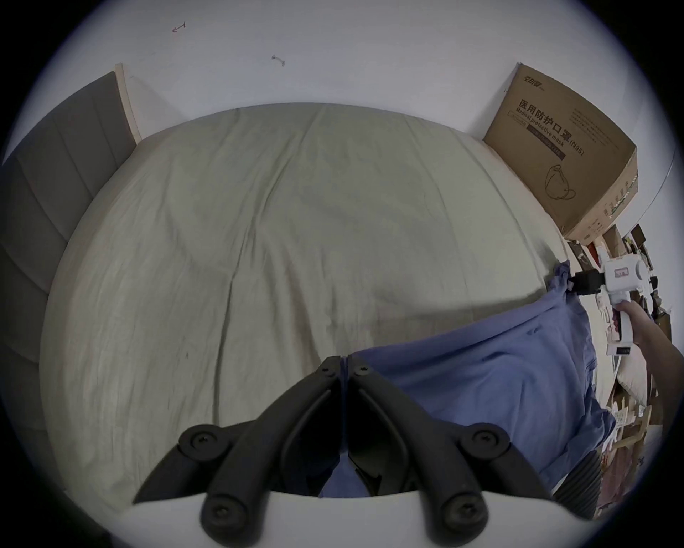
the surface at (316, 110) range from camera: 47.6 centimeters
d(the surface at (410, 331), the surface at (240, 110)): 75.8 centimeters
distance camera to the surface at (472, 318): 20.7 centimeters
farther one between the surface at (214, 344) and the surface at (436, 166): The surface at (436, 166)
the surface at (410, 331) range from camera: 19.1 centimeters
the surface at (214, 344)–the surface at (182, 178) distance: 31.8 centimeters
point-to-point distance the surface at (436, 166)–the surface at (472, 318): 34.2 centimeters
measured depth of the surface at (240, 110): 45.8 centimeters
